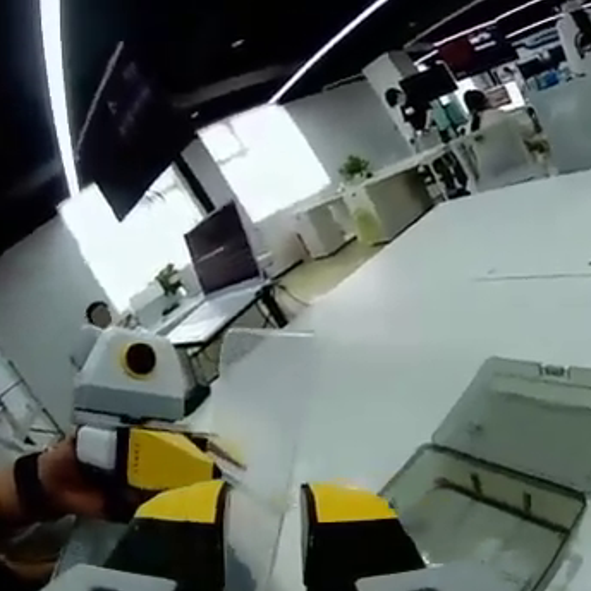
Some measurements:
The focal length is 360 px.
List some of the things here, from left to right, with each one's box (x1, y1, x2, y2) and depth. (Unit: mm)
black wall-mounted television: [72, 43, 196, 220]; 857 mm
green potted plant: [155, 263, 184, 314]; 2907 mm
white desk: [165, 280, 271, 347]; 1015 mm
black monitor: [186, 203, 259, 294]; 1059 mm
green potted plant: [338, 155, 373, 182]; 4250 mm
black monitor: [400, 64, 457, 108]; 3019 mm
white office chair: [464, 117, 546, 192]; 1688 mm

